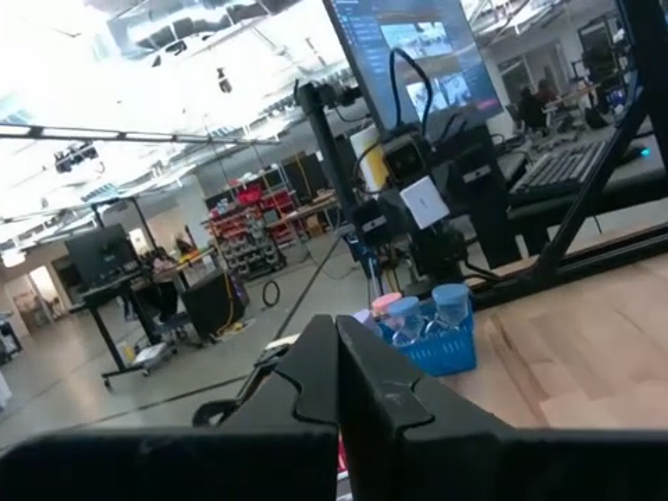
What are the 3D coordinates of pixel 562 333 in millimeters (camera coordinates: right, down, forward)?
(285, 104, 586)

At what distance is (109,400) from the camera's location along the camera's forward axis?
3735 millimetres

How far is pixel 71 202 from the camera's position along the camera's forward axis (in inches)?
196.57

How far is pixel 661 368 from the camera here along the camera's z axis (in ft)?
1.499

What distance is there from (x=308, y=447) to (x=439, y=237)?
713mm

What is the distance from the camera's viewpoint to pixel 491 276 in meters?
0.783

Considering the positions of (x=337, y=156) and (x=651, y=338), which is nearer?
(x=651, y=338)

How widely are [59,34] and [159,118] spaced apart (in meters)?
1.428

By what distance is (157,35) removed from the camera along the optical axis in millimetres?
4312

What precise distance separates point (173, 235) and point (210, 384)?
2406 mm

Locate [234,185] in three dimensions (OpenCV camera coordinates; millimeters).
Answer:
(-1203, -776, 5335)

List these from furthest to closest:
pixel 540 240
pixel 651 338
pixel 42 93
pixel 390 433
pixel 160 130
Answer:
pixel 160 130, pixel 42 93, pixel 540 240, pixel 651 338, pixel 390 433

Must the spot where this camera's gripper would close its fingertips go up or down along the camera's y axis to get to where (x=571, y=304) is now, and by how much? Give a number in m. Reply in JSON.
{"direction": "down", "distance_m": 0.055}

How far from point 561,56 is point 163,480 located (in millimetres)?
5679

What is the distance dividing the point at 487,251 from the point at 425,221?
0.616 metres

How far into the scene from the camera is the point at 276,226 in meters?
5.411

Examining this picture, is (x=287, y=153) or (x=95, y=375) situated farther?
(x=287, y=153)

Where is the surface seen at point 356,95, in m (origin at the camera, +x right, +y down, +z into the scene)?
(0.060, -0.429, 1.258)

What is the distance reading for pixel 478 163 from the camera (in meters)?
0.572

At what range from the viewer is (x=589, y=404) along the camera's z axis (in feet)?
1.453

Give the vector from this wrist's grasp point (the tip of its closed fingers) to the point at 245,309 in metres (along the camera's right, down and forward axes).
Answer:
(-0.960, 0.615, 4.676)

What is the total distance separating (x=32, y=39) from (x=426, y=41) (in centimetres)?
384.2

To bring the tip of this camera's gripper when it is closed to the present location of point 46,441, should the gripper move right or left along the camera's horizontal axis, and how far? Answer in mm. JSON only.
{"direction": "left", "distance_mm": 24}

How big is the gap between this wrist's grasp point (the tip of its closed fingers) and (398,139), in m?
0.533

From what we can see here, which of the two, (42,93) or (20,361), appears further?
(20,361)

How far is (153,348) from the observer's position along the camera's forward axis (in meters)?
4.304

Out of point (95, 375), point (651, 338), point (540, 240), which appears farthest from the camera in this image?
point (95, 375)
